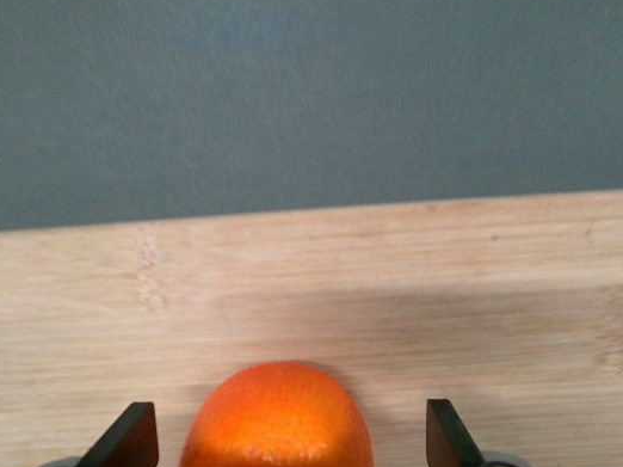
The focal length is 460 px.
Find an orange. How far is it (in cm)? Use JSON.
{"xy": [277, 465], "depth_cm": 13.3}
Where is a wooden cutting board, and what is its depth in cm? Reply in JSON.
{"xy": [546, 311], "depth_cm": 17.8}
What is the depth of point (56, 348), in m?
0.18
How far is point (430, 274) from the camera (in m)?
0.18
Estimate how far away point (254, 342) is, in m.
0.18
